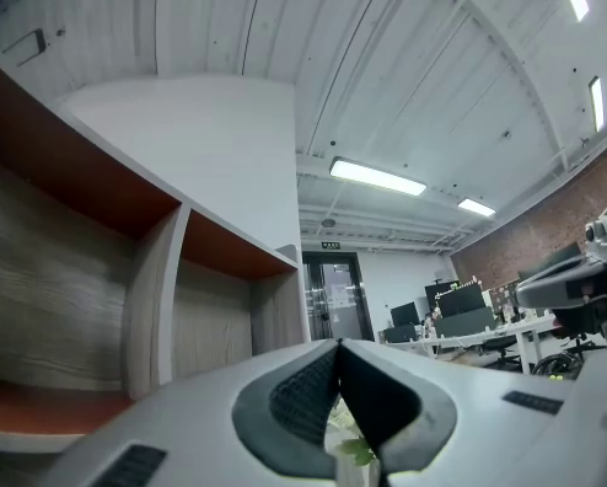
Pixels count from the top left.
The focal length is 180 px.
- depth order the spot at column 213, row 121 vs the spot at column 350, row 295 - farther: The spot at column 350, row 295.
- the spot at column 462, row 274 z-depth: 362 cm.
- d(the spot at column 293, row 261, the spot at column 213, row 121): 87 cm.
